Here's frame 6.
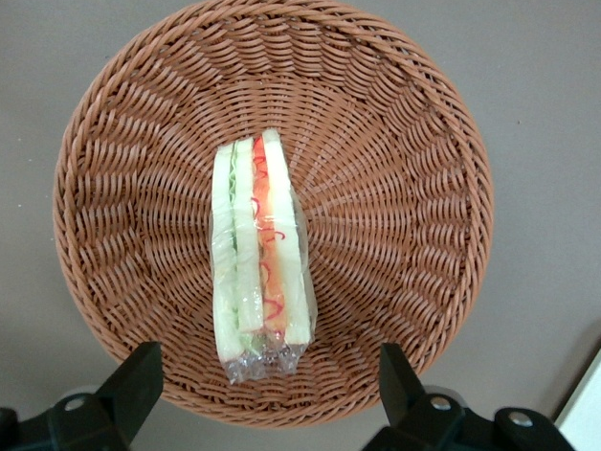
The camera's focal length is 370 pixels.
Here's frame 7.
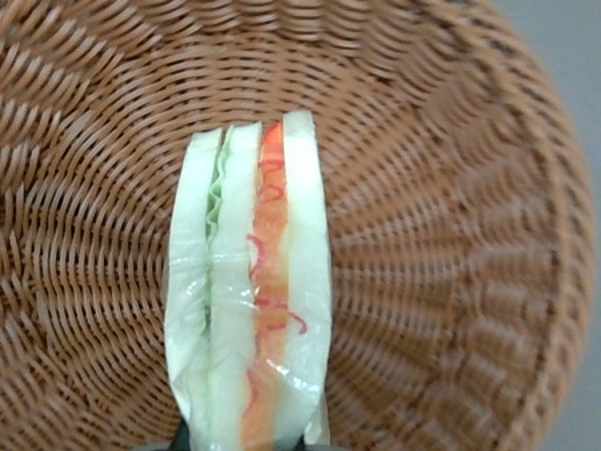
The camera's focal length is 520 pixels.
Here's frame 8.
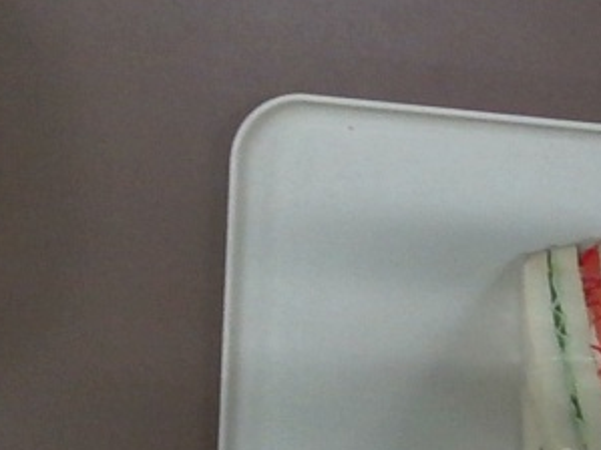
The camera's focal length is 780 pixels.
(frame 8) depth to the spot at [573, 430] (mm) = 314
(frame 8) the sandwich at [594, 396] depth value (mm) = 318
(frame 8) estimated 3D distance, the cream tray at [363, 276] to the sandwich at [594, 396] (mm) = 127
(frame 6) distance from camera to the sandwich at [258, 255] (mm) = 200
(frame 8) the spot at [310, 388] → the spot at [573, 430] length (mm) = 142
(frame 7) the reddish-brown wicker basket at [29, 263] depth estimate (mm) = 251
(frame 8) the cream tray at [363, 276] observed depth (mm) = 389
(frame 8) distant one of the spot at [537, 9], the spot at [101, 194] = spot at [101, 194]
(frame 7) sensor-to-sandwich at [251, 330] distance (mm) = 138
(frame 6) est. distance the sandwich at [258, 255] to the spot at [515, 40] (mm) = 253
